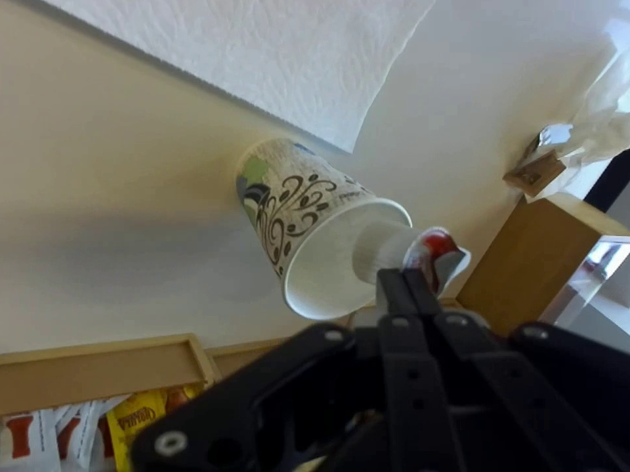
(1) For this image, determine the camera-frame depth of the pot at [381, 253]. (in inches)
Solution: roughly 7.1 in
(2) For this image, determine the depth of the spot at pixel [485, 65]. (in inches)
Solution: roughly 15.9 in
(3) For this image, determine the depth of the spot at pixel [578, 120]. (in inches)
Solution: roughly 20.0 in
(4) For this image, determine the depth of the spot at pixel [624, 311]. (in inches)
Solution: roughly 109.5 in
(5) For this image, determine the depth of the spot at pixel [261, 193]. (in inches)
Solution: roughly 12.1 in
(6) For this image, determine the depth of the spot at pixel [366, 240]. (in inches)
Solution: roughly 7.5 in
